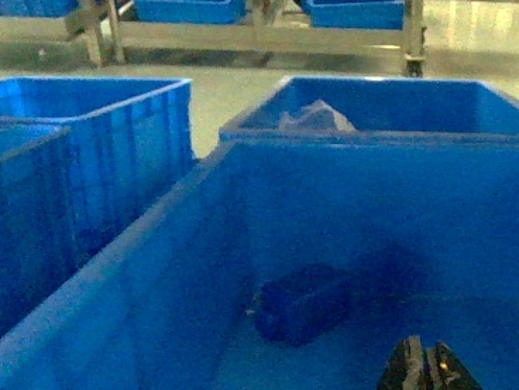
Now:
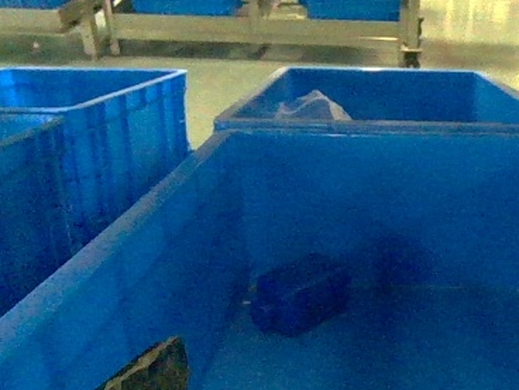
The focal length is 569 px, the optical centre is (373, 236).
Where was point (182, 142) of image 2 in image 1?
[187, 151]
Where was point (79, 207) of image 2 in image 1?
[85, 215]
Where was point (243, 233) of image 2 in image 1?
[247, 243]
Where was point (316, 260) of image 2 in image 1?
[320, 270]
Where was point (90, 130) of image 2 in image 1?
[97, 140]
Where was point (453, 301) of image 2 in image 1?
[456, 311]
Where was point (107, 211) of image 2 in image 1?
[112, 220]
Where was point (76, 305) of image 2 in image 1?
[84, 318]
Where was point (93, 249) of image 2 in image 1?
[101, 261]
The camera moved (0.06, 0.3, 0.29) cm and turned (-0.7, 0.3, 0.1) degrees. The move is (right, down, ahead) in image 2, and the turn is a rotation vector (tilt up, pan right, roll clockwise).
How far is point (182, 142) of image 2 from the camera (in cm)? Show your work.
Match in image 1: (187, 151)
Lens distortion: small
With the camera's turn undone = (187, 151) rotated by (0.7, -0.3, -0.1) degrees = (183, 144)
Parallax in y = 144 − 142 = 2 px, too small to triangulate
Depth ≈ 95.3 cm
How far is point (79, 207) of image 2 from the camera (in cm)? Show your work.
Match in image 1: (85, 215)
Lens distortion: small
With the camera's turn undone = (85, 215) rotated by (0.7, -0.3, -0.1) degrees = (81, 208)
Parallax in x = 81 − 79 = 2 px, too small to triangulate
Depth ≈ 61.6 cm
